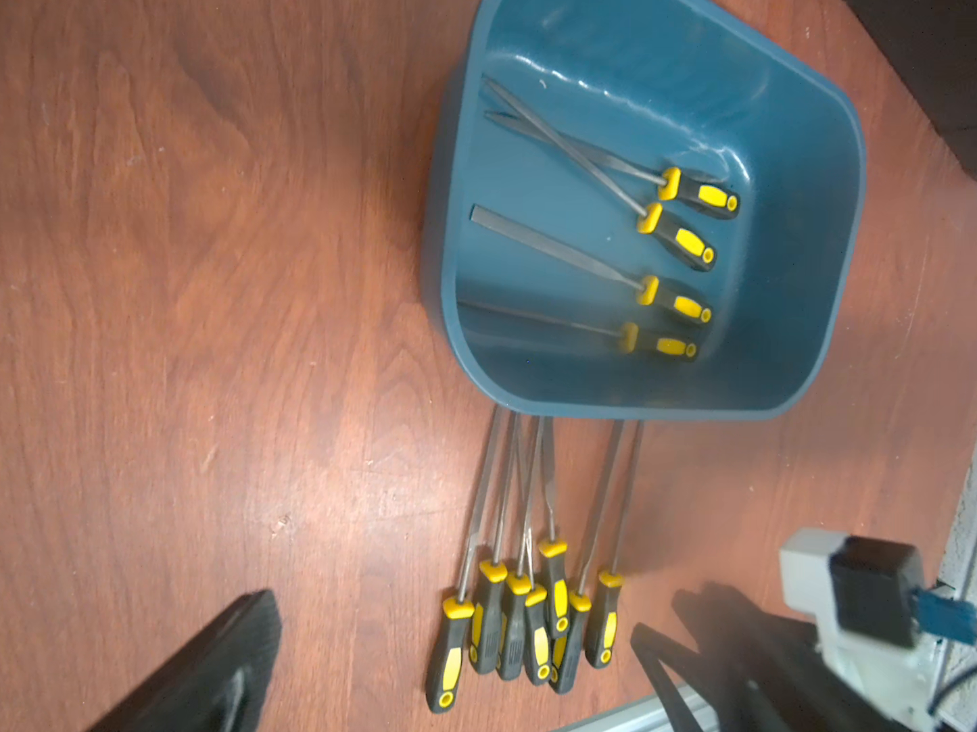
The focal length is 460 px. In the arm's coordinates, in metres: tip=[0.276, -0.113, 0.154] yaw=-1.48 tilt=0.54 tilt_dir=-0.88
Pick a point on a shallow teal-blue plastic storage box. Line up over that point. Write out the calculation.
Shallow teal-blue plastic storage box: at (606, 43)
Spot straight below the gripper: (361, 403)
Offset right in the picture ≈ 0.114 m
Offset up in the picture ≈ 0.158 m
Picture right, in the arm's axes = (cos(yaw), sin(yaw)) = (cos(-1.48), sin(-1.48)) = (0.091, -0.996)
Picture up, in the arm's axes = (-sin(yaw), cos(yaw)) = (0.996, 0.091)
Move = offset right · picture right + offset up · picture up = 0.114 · (0.091, -0.996) + 0.158 · (0.996, 0.091) = (0.168, -0.099) m
Target = tip + move = (0.276, -0.113) + (0.168, -0.099) = (0.444, -0.212) m
Length of the move = √(0.168² + (-0.099)²) = 0.195 m
Already lined up (within 0.02 m)? 0.195 ≥ 0.02, so no
